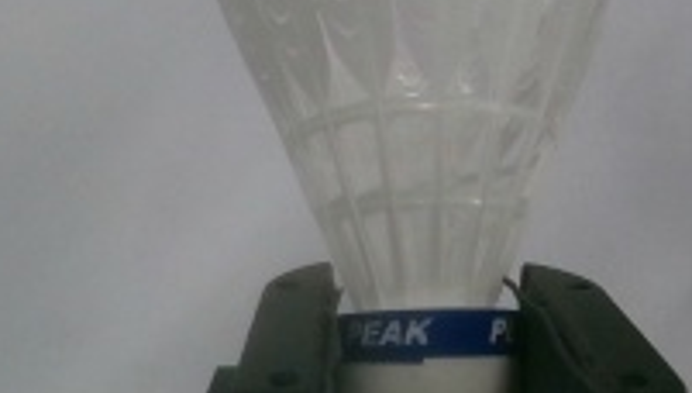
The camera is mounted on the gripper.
* **viewer distance to the white feather shuttlecock at x=435, y=91:** 80 mm
* **the white feather shuttlecock at x=435, y=91 → the surface at x=528, y=105 length:** 13 mm
* **depth excess of the surface at x=528, y=256 over the surface at x=135, y=201:** 38 mm
* **estimated depth of the surface at x=617, y=167:** 278 mm
* **the surface at x=153, y=87 camera distance:** 226 mm
* **the surface at x=94, y=377 depth value:** 187 mm
